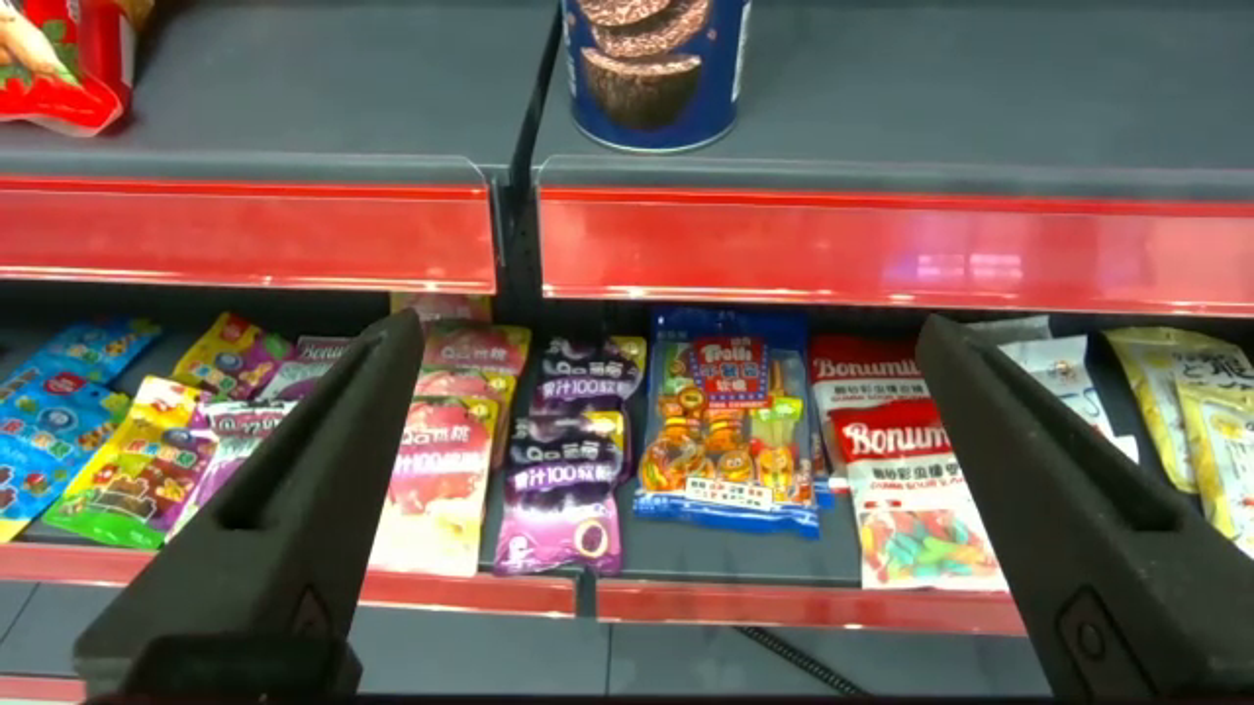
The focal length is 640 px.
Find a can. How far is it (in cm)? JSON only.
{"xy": [655, 49], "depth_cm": 20.4}
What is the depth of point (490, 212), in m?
0.23
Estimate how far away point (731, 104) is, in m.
0.23
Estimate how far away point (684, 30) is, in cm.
19.9
